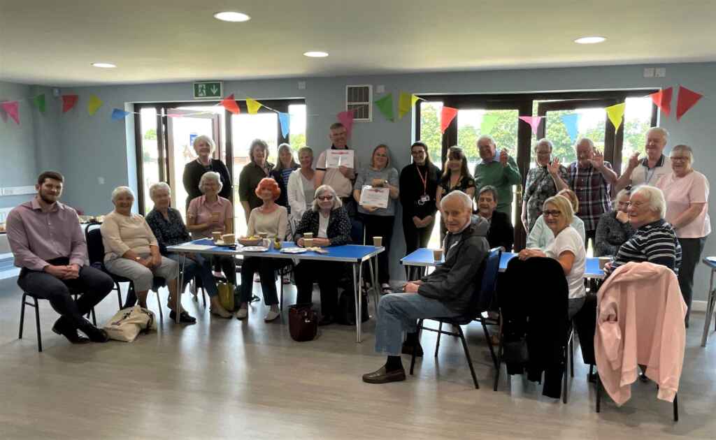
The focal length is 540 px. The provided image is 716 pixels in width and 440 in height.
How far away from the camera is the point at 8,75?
6.03 metres

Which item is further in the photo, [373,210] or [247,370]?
[373,210]

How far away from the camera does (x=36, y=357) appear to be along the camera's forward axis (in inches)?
147

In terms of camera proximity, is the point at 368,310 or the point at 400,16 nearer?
the point at 400,16

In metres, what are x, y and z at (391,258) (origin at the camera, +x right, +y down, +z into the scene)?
(0.37, 0.43, 6.05)

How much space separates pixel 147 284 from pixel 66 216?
794 millimetres

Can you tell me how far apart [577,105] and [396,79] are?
73.0 inches

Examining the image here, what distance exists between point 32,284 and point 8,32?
177 cm

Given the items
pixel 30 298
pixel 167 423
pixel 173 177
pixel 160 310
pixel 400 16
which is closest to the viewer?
pixel 167 423

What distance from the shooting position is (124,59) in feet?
16.3

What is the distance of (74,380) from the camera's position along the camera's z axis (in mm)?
3348

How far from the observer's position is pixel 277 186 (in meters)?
4.66

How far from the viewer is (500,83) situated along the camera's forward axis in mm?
5504

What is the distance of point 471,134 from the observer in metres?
5.84

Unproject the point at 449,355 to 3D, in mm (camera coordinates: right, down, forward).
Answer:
(641, 948, 3781)

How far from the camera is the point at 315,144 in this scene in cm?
616

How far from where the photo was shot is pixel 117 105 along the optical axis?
6.99m

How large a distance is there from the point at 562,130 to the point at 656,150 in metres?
1.28

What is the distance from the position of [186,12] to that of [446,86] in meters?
3.12

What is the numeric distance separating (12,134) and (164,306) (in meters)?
3.57

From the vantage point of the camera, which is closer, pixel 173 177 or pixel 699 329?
pixel 699 329

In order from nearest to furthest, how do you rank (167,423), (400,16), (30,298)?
(167,423) < (400,16) < (30,298)

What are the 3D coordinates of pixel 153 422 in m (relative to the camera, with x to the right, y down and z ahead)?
(-1.06, 1.05, 2.81)
